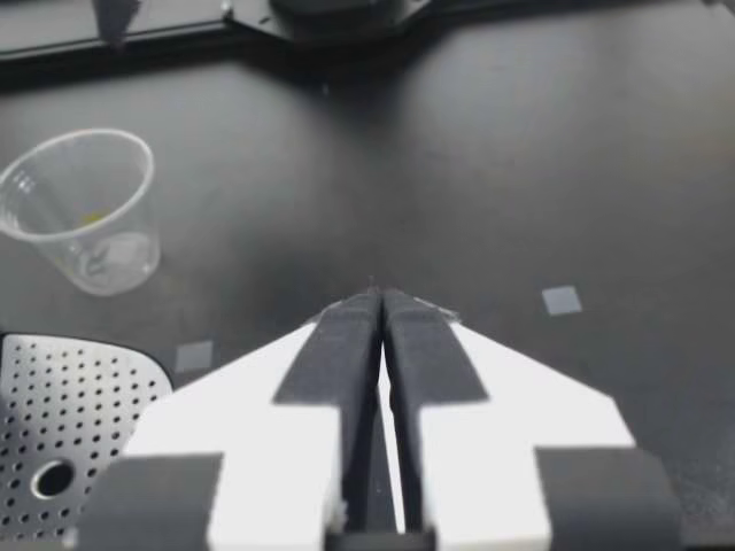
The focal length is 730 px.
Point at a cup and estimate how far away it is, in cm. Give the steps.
Position in the image: (75, 195)
Opposite edges: (72, 134), (84, 291)
Apparent size = sqrt((84 - 72)^2 + (291 - 134)^2) = 157 px
Physical size ≈ 9.4 cm
Distance = focal length * physical size / apparent size = 730 * 9.4 / 157 = 43.7 cm
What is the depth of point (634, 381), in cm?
37.2
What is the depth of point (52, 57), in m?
0.59
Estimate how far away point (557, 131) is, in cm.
49.8
